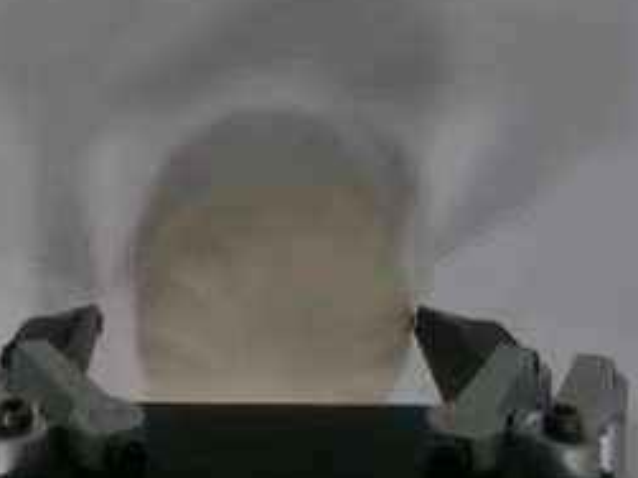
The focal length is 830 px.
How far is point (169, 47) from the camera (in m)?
0.235
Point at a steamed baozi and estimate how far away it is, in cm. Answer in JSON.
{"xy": [270, 265], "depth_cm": 25.2}
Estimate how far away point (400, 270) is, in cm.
25.4
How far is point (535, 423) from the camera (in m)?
0.157
